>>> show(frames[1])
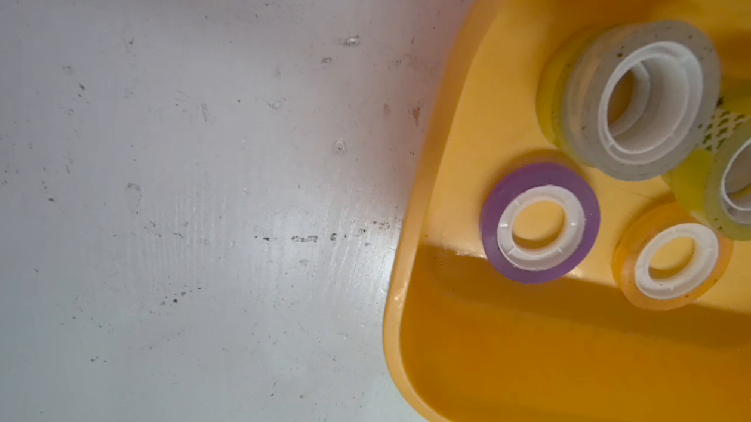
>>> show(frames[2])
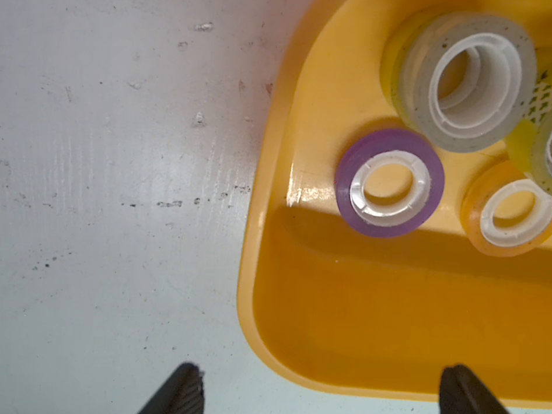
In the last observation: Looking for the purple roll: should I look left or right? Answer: right
